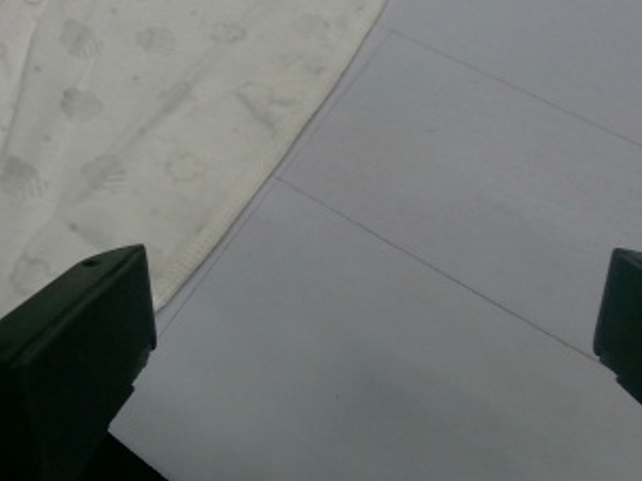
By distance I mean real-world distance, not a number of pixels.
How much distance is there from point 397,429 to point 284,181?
0.100 m

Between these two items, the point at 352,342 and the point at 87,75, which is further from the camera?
the point at 87,75

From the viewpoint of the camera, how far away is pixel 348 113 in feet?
0.642

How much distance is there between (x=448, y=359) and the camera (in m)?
0.159

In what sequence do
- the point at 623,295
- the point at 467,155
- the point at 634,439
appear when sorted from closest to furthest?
the point at 623,295
the point at 634,439
the point at 467,155

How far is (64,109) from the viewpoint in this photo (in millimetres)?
194

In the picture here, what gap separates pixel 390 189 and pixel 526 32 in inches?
4.11

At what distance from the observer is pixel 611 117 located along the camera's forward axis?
19.2 centimetres

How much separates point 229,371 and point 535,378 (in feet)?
0.344

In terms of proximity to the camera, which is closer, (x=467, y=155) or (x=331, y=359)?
(x=331, y=359)

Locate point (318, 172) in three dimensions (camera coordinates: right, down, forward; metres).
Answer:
(-0.001, -0.027, 0.186)

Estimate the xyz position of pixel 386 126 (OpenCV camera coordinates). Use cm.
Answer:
(2.8, -4.8, 19.3)

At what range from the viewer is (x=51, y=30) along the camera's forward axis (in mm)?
206

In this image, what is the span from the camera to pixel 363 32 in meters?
0.210

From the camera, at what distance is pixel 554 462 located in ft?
0.482

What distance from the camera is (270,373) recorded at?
0.159 metres

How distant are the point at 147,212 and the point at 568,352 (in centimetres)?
16.2

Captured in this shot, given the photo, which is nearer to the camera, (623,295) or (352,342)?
(623,295)

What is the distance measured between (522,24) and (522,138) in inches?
2.47

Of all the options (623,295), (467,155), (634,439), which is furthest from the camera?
(467,155)

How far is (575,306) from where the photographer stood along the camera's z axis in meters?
0.164

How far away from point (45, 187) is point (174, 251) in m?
0.058

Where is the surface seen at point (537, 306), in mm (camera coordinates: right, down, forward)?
(78, 24, 165)
